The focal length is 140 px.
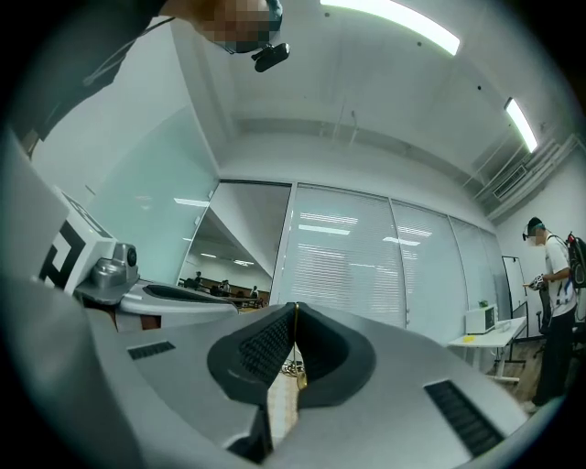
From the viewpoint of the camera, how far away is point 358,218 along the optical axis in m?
1.29

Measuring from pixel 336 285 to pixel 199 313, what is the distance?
1053 mm

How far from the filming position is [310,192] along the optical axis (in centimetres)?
140.4

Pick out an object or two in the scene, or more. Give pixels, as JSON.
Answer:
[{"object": "spoon", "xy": [295, 358]}]

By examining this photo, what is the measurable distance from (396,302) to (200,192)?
81.45 inches

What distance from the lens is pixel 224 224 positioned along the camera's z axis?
2.08m

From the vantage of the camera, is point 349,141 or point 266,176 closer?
point 266,176

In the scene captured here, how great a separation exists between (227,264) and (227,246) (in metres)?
0.49

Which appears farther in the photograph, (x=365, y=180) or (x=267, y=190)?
(x=267, y=190)

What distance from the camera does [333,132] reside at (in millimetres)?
1756

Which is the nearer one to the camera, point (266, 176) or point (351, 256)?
point (351, 256)

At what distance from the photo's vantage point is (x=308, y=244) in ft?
3.77

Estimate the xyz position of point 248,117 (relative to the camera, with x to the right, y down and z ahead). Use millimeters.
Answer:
(-661, -1666, 1582)

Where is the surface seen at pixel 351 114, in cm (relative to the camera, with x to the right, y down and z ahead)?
(74.6, -159.4, 142.0)

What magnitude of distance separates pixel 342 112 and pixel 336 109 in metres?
0.10

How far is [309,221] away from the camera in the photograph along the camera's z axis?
1.25 m

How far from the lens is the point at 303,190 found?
1.42 meters

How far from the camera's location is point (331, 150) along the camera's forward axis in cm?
173.1
